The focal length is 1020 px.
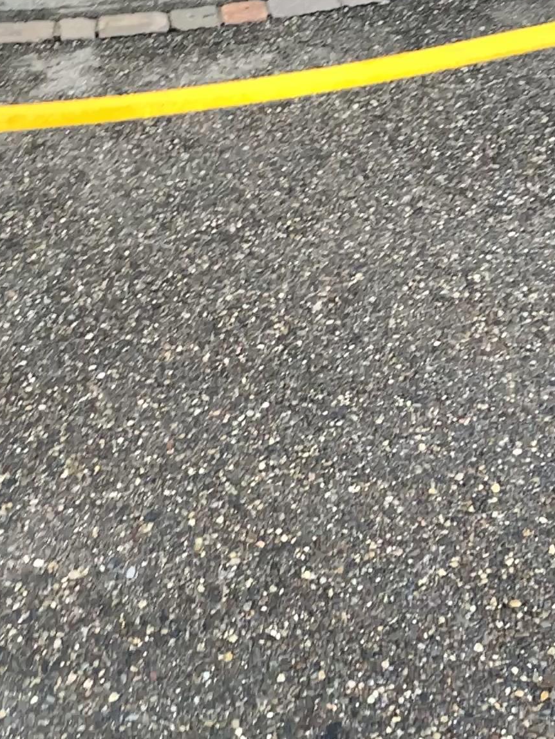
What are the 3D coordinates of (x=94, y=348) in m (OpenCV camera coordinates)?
(-0.40, -0.05, 2.26)

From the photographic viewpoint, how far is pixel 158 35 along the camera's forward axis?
11.3 feet

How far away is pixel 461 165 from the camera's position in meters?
2.72

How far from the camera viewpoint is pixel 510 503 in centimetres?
186

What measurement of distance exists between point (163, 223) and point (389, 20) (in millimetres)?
1386

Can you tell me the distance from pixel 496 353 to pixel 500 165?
2.55 ft

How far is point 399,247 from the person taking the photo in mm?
2452

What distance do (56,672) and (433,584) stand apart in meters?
0.62

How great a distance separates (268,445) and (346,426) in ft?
0.52

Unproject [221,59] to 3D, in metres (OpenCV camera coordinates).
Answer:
(-0.19, -1.01, 3.29)

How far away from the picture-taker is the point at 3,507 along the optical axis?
6.34ft

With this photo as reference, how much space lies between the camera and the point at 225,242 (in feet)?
8.24

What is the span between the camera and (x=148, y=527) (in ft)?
6.15

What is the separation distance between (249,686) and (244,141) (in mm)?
1695

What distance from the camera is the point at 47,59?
337 cm

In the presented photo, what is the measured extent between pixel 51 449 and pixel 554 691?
103 cm

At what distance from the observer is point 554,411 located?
6.63 feet

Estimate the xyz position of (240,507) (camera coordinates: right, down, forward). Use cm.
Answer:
(-7, 25, 189)
